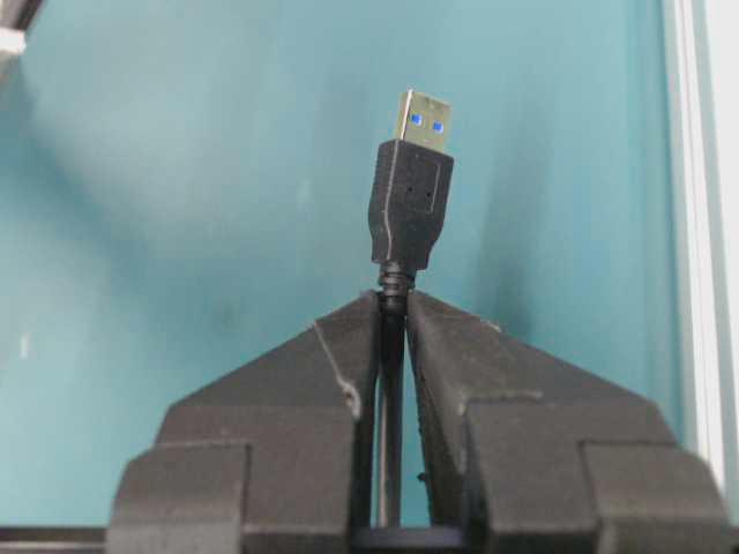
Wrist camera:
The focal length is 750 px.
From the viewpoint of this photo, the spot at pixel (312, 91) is 23.5 cm away.
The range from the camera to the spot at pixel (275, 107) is 23.2 cm.
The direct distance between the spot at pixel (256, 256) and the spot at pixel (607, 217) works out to 10.5 cm.
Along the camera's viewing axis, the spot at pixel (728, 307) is 20.3 cm out.
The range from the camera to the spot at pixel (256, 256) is 21.5 cm.
